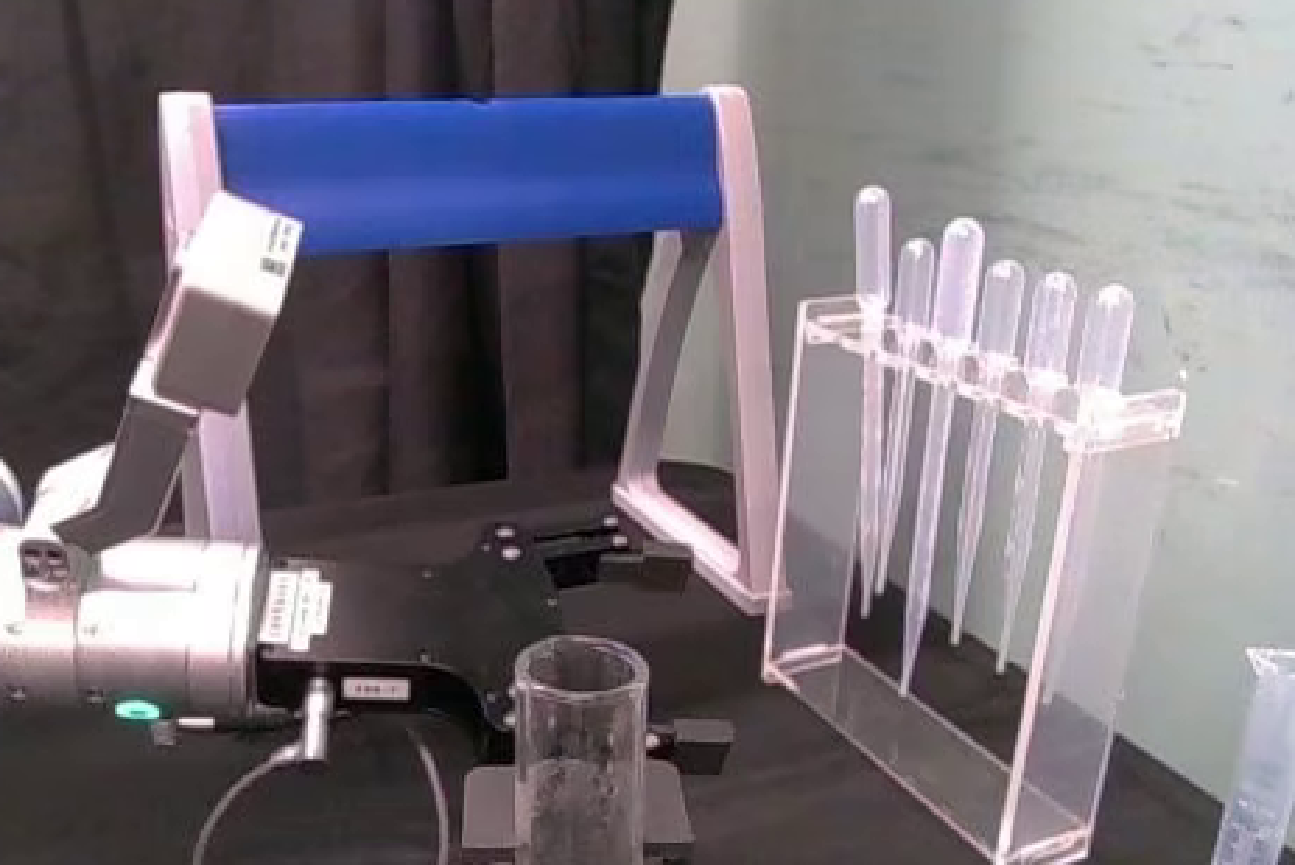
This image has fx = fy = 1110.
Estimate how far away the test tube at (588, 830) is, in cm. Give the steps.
Real size ≈ 1.6 cm
Endpoints: (518, 830), (641, 830)
Apparent size = 641 - 518 = 123 px
Distance from the camera = focal length * real size / apparent size = 1110 * 1.6 / 123 = 14.4 cm
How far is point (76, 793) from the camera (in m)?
0.458
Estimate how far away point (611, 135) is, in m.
0.553
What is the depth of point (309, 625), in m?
0.346
